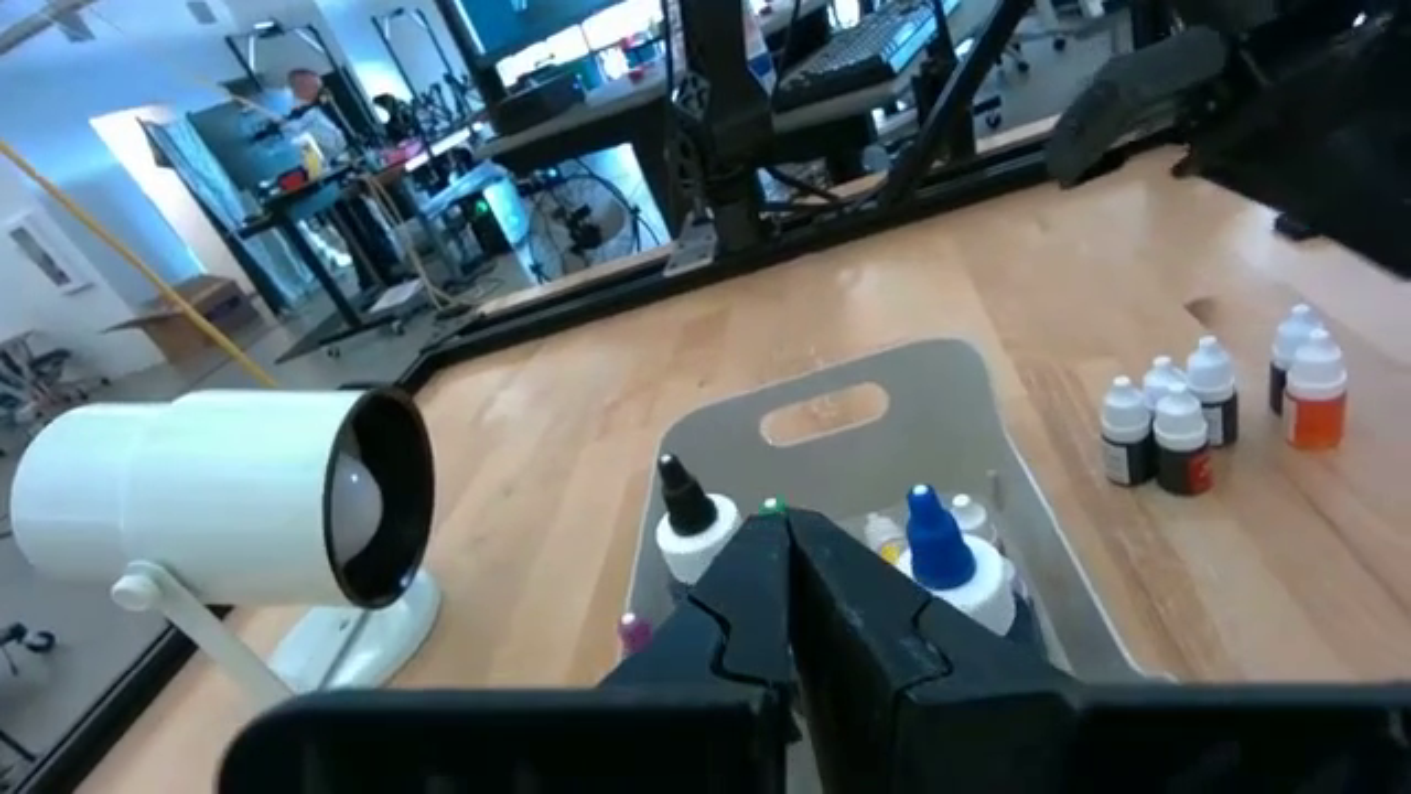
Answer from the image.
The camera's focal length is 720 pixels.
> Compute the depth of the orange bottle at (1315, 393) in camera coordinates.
26.9 centimeters
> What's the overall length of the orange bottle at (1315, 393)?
4.7 centimeters
